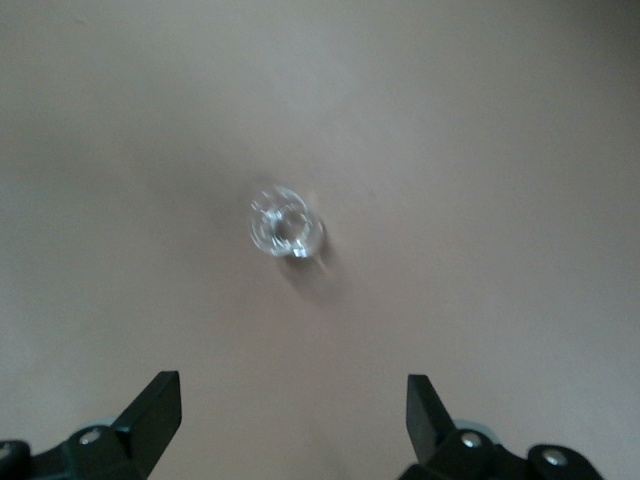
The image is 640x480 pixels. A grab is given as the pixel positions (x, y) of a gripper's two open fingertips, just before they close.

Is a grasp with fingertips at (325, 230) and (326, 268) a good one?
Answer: No

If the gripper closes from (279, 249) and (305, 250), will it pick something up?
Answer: No

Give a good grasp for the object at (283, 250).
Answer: [[287, 267], [288, 231]]

